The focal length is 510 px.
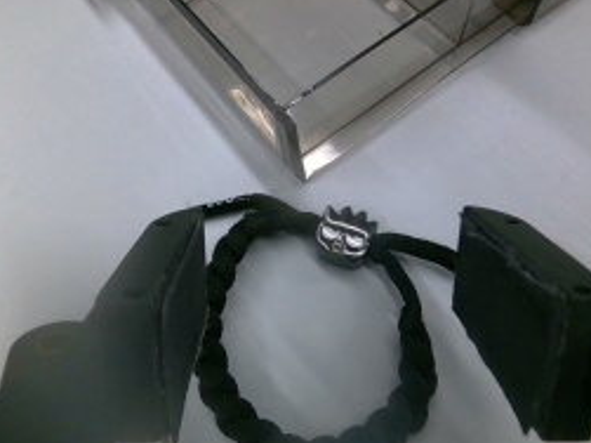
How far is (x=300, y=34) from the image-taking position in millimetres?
165

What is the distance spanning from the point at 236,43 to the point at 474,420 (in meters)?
0.13

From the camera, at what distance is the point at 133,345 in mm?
66

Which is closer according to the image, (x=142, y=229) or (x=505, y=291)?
(x=505, y=291)

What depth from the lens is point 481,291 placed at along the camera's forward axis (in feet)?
0.28

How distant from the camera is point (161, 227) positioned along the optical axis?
87 millimetres

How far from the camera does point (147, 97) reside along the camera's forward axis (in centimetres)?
15.9

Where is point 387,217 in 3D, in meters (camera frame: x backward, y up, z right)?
(-0.138, 0.001, 0.025)

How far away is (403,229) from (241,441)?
0.217 ft

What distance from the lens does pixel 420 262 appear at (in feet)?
0.44

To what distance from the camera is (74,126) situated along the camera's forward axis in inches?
6.18

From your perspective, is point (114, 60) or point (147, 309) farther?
point (114, 60)

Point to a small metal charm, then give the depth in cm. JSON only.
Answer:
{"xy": [344, 236], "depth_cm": 13.2}

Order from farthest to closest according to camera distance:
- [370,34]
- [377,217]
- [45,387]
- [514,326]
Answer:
1. [370,34]
2. [377,217]
3. [514,326]
4. [45,387]

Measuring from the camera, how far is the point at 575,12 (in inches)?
6.34

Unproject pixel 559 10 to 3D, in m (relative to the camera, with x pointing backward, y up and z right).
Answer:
(-0.162, 0.067, 0.084)

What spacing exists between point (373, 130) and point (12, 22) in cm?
13.2

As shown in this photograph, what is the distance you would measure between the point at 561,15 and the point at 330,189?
0.10 meters
